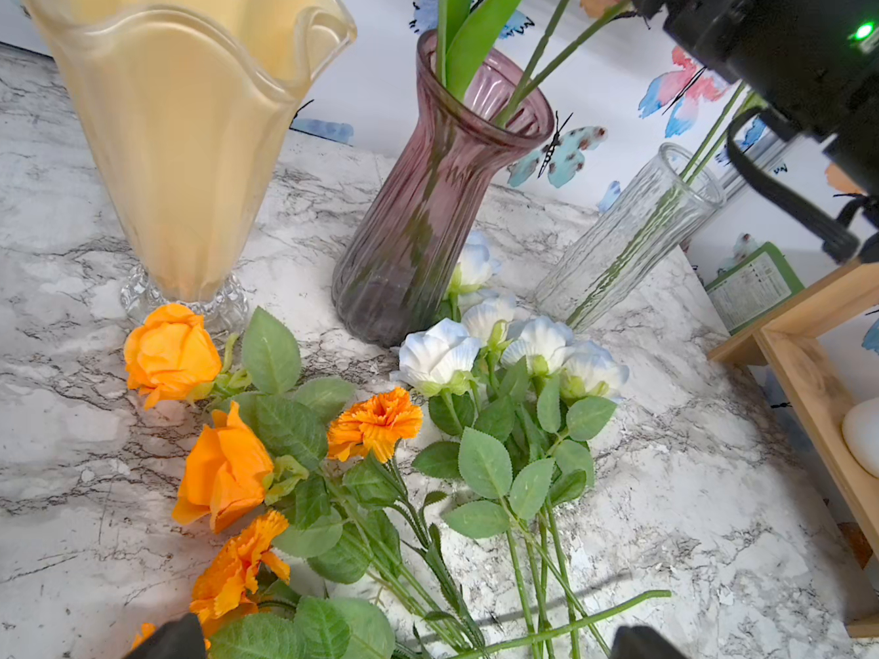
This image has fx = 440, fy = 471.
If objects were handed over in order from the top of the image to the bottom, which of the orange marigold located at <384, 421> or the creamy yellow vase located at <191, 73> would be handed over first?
The creamy yellow vase
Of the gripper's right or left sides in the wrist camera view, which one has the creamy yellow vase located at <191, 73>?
Left
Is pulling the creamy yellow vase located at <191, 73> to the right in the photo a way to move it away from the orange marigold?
No
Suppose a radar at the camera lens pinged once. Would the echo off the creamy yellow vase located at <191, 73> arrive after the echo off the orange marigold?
No
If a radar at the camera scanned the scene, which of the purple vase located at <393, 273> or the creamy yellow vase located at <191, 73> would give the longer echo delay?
The purple vase
